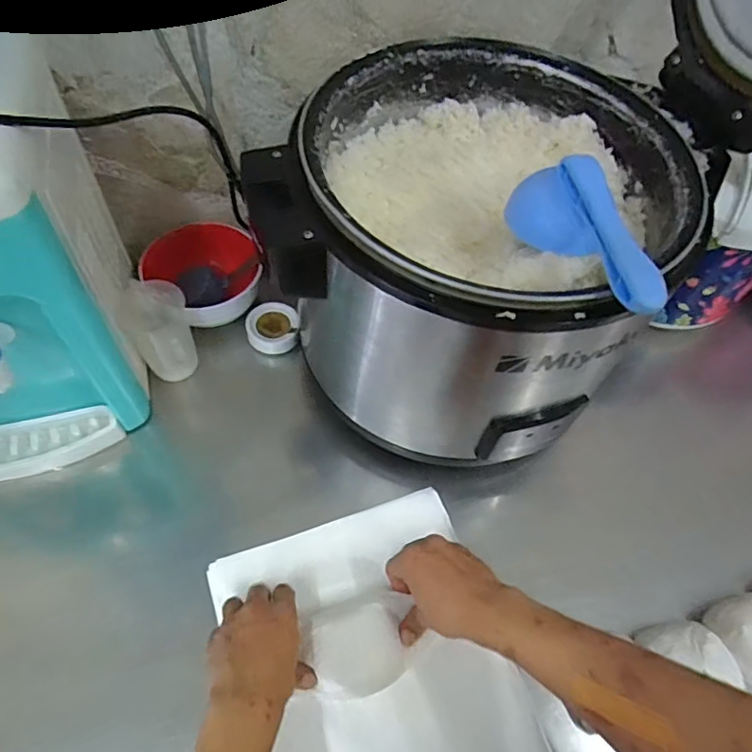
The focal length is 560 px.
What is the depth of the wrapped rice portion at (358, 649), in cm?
52.4
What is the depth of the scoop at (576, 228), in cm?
44.0
